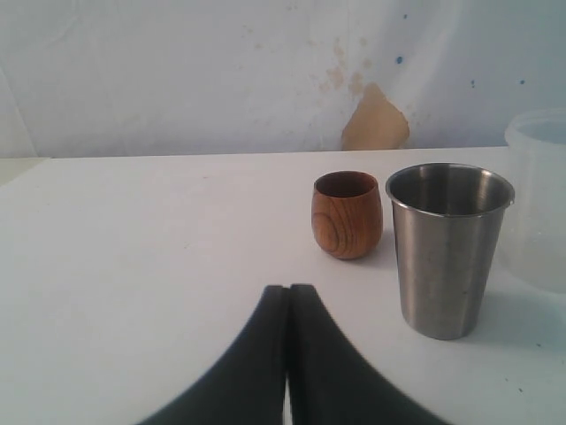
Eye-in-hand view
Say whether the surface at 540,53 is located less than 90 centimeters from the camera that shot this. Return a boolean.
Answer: True
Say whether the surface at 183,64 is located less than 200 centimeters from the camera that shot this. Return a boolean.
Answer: True
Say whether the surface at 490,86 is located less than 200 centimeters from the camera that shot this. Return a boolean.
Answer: True
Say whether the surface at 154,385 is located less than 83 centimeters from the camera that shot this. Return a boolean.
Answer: True
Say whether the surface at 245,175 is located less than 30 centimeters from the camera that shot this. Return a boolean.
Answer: False
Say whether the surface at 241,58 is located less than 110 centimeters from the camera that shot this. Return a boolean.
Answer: True
